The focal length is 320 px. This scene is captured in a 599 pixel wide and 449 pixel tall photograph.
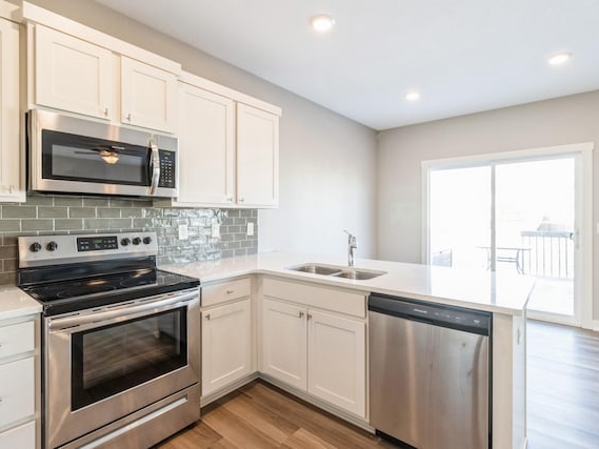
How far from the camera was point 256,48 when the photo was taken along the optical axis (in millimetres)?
2759

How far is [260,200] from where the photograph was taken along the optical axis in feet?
9.42

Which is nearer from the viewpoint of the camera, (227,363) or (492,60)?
(227,363)

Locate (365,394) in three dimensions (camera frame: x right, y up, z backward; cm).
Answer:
(40, -102, -192)

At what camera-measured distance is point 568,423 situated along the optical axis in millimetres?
1998

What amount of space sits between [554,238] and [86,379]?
4848 mm

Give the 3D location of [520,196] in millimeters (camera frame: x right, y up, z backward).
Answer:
(2899, 372, -4118)

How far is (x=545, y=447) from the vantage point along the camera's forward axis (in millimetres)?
1805

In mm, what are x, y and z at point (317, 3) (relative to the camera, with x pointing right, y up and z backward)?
(122, 1465, -2145)

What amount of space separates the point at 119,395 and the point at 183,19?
2.45 metres

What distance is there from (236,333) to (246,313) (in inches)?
6.3

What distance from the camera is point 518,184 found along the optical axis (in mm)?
4131

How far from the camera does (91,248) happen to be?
6.81ft

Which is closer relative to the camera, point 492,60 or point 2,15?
point 2,15

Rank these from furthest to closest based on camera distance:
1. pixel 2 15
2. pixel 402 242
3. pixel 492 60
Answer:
pixel 402 242 > pixel 492 60 > pixel 2 15

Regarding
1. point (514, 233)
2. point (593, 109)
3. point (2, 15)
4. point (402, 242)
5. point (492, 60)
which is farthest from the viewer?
point (402, 242)

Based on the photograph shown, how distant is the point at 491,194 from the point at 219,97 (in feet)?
12.3

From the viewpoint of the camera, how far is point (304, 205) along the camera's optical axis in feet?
12.8

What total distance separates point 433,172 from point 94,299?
4.59 metres

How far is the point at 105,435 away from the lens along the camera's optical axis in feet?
5.50

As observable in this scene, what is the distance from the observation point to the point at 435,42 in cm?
258

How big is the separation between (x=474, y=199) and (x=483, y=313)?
3.56m

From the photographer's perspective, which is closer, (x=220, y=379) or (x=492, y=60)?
(x=220, y=379)
